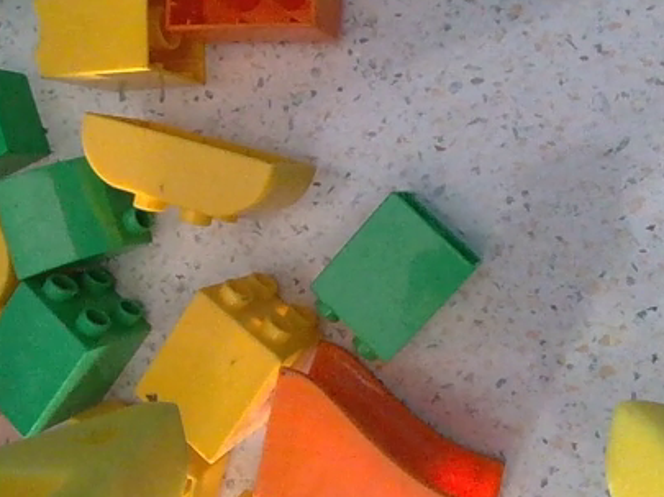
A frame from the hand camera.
In camera terms, the target is the green brick seen at (66, 335): what left/right, up/down and forward/back move should the orange ramp seen at (366, 471) make to get there? Answer: Left: 0.091 m, up: 0.030 m and forward: 0.025 m.
Where is the green block seen at (405, 263) relative to the green brick seen at (66, 335) in the image, left or right? Answer: Right.
Relative to the photo, should the green block seen at (405, 263) be pushed down or up so it arrives at the orange ramp seen at (366, 471)? Answer: Down.
Assess: does a 0.04 m forward motion of the gripper take the fingertips past the green block seen at (405, 263)? Answer: No.
